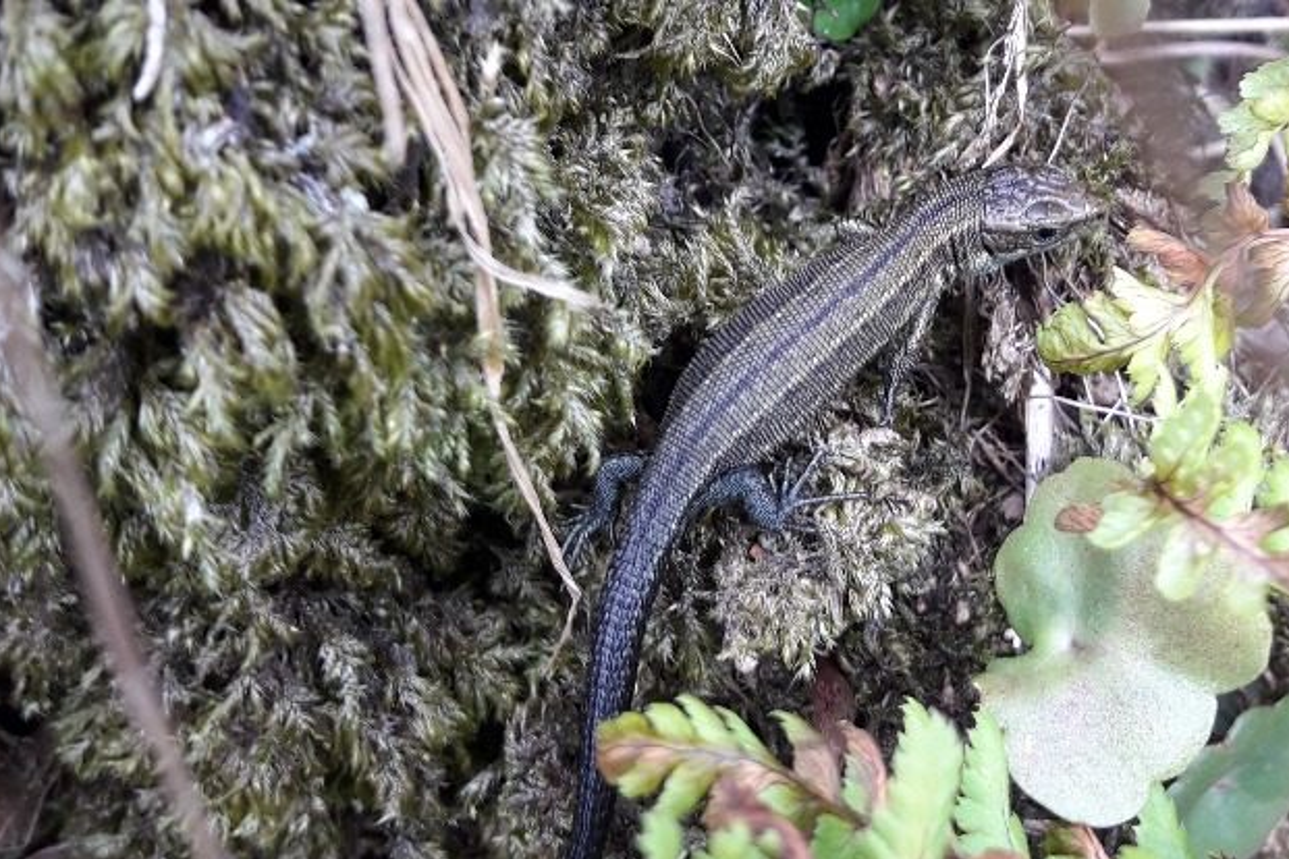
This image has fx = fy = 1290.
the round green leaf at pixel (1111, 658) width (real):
2.9 centimetres
